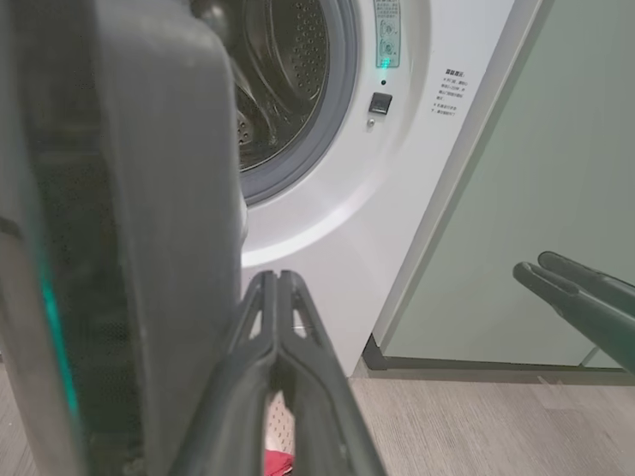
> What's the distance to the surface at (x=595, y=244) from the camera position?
63.7 cm.
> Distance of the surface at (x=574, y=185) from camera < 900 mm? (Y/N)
Y.
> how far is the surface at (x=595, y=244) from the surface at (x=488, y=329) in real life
20.4 cm.
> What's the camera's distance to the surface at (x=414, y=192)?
52.5 cm.
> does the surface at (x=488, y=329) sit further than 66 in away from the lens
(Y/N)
N.
